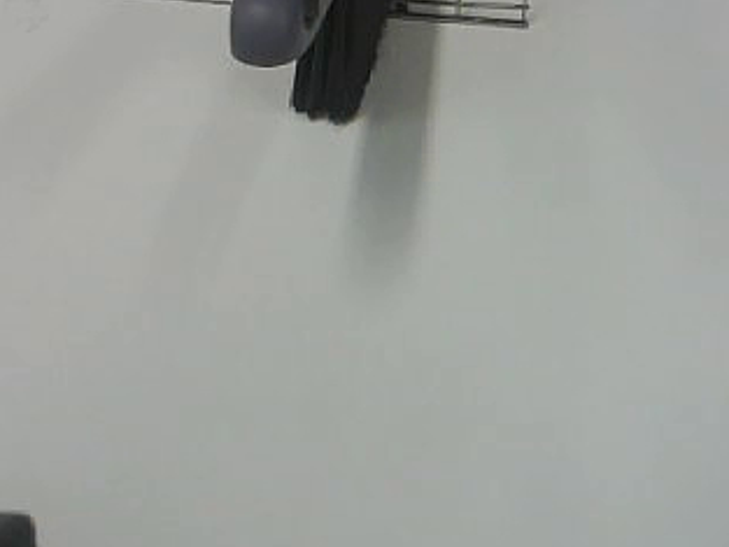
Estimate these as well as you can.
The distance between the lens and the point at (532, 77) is 60.6 cm.
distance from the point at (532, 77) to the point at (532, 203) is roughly 9.9 cm
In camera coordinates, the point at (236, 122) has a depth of 57.9 cm.
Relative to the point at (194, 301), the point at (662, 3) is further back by 16.2 cm.
